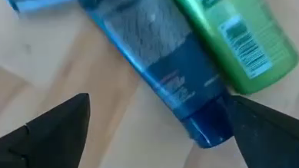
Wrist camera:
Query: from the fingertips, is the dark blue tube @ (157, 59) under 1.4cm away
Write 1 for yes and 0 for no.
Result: 0
